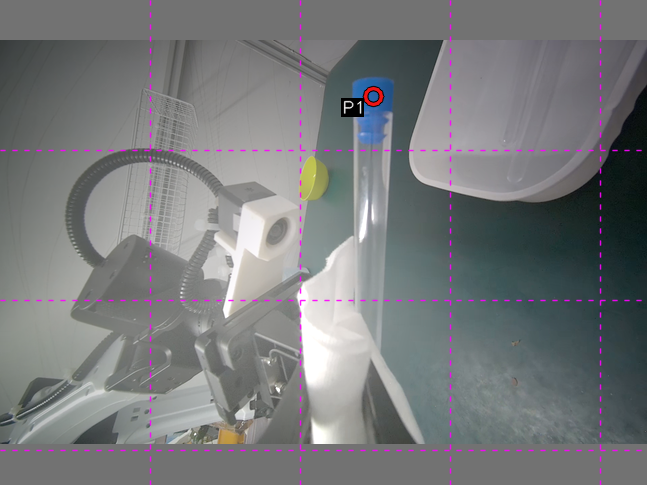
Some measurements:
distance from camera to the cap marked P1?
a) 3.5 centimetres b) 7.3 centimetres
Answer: b
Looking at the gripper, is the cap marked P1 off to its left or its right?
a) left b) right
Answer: b
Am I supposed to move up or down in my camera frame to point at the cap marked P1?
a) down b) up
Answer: b
